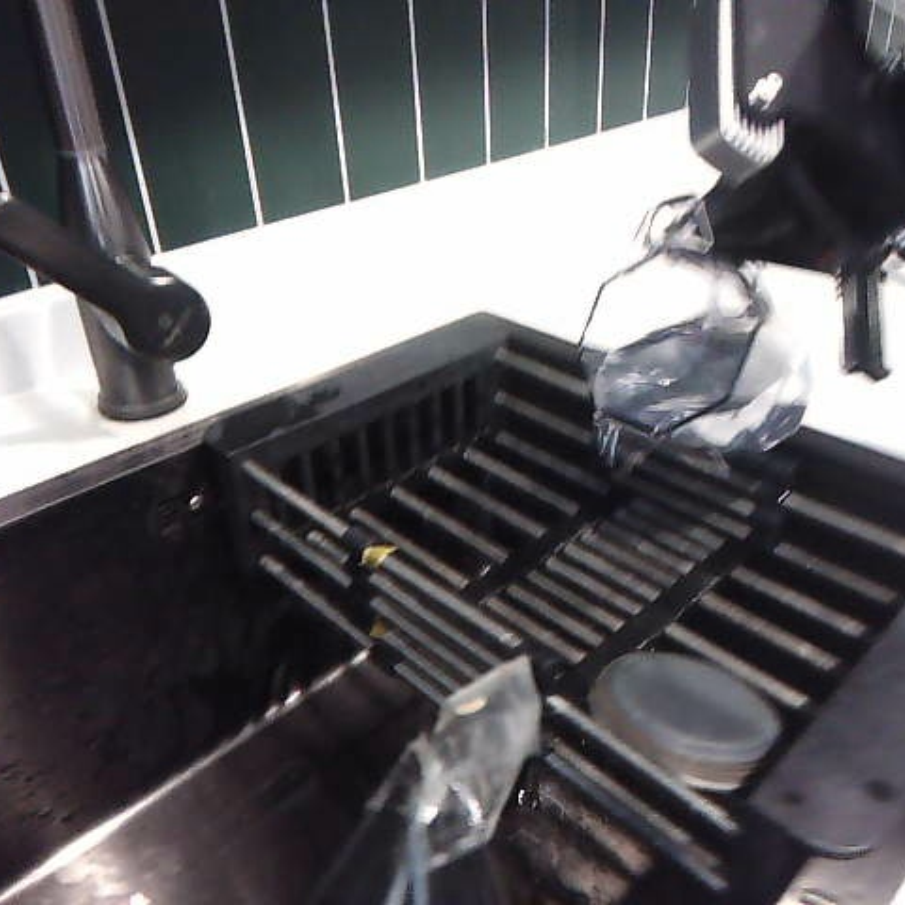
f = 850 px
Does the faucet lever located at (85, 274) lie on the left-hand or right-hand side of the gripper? Left.
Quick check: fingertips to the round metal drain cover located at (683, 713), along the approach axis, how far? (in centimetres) Approximately 20.0 cm.
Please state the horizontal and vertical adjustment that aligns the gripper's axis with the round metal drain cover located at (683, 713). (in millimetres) Right 82 mm and down 191 mm.
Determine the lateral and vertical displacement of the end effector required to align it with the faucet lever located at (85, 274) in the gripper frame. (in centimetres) Left 18.0 cm and down 3.6 cm.
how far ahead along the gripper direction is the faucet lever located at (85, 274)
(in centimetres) Approximately 30.6 cm.
